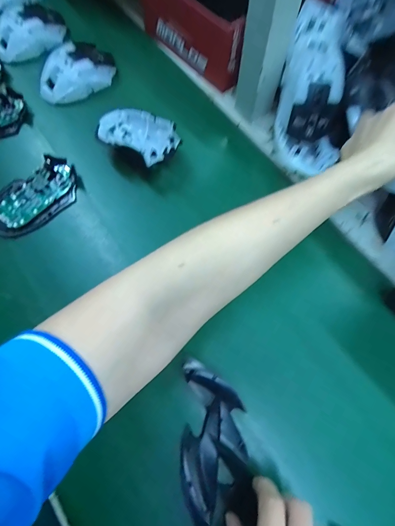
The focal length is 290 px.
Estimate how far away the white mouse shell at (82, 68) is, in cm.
42.3
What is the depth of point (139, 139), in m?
0.358
